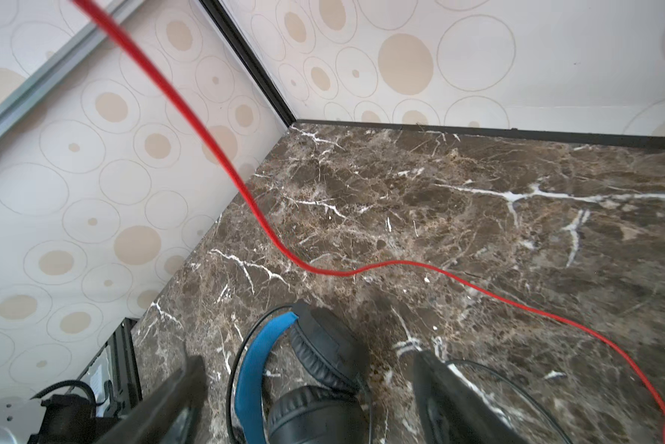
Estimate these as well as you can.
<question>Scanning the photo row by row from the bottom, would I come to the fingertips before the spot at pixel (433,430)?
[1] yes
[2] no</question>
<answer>2</answer>
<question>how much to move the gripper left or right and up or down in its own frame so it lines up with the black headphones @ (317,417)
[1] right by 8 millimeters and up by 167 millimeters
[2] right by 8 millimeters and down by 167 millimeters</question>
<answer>2</answer>
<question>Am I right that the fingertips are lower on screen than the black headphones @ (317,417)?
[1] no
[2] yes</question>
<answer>1</answer>
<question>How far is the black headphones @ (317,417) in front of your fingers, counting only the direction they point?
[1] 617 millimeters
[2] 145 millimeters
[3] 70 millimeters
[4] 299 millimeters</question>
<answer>3</answer>
